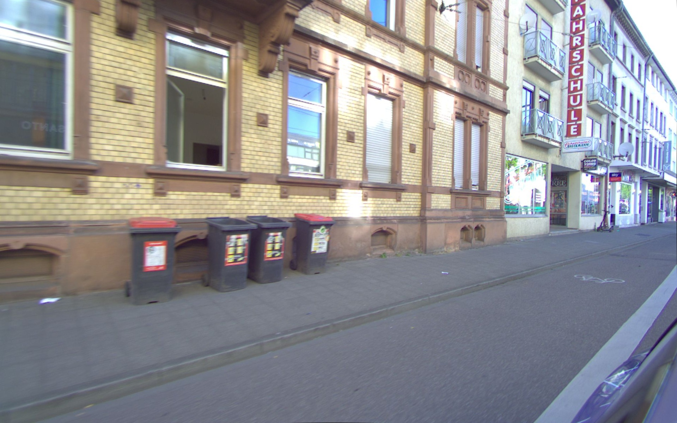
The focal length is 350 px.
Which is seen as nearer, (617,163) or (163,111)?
(163,111)

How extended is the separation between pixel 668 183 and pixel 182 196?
46494mm

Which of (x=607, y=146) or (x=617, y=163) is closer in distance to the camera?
(x=607, y=146)

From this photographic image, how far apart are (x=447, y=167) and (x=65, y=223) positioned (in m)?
8.87

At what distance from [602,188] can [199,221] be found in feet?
79.9

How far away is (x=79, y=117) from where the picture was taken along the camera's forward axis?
15.5 feet

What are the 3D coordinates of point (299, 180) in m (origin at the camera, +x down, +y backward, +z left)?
(-0.51, -6.96, 0.68)

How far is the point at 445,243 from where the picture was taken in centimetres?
987

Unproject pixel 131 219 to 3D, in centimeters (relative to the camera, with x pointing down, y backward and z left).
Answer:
(15, -490, 283)

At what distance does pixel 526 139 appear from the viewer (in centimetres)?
1384

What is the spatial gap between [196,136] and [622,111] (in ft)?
87.4

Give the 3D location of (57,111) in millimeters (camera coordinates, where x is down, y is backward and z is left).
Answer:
(-1321, -5012, 3960)

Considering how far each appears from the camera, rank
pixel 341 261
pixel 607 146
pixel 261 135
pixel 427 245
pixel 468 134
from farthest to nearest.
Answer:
pixel 607 146 → pixel 468 134 → pixel 427 245 → pixel 341 261 → pixel 261 135

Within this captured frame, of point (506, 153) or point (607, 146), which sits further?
point (607, 146)

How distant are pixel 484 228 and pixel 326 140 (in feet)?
22.0

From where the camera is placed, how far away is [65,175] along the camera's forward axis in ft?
15.2

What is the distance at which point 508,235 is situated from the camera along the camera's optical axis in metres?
12.4

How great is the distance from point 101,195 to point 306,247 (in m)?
3.31

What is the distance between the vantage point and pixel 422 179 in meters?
9.64

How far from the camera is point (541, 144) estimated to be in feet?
48.5

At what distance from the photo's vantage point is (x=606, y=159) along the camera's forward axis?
19.8 meters

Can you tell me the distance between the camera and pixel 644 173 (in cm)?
2772

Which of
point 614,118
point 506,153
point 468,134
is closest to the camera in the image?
point 468,134
